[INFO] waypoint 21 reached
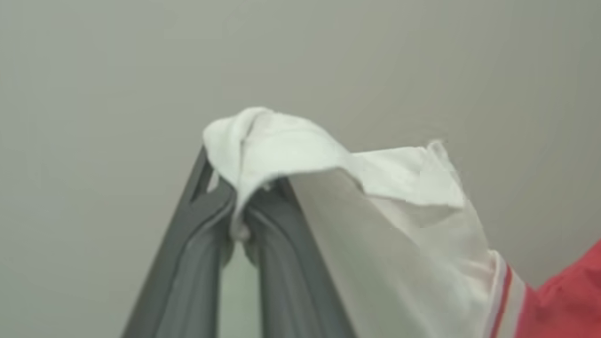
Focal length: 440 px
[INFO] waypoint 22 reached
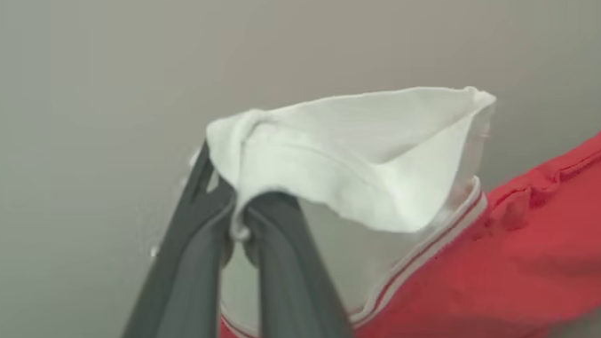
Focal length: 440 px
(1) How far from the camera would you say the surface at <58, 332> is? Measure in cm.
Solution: It's about 42.6 cm away.
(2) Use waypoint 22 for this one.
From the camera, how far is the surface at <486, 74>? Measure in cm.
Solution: Approximately 43.9 cm.
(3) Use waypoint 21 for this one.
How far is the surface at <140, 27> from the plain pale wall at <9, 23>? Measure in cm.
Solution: It's about 10.8 cm.
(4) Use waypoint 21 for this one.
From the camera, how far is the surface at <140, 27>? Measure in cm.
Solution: It's 32.6 cm away.
